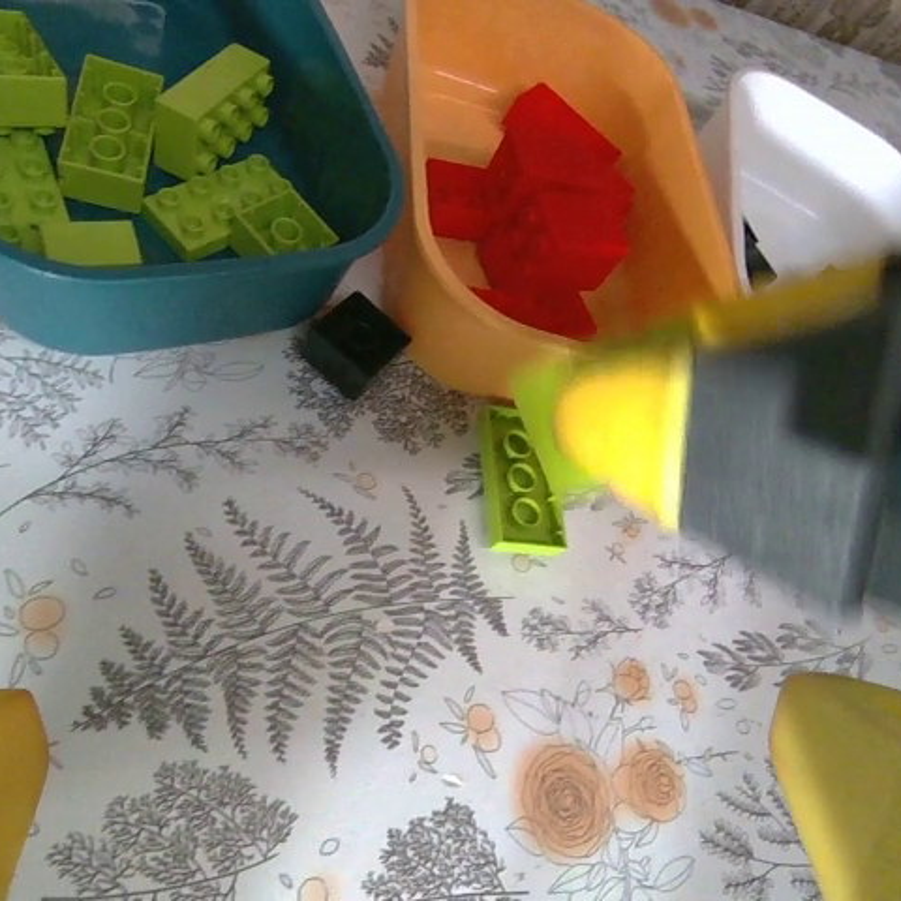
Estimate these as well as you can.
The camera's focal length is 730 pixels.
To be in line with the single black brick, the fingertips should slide 1.8 cm to the left.
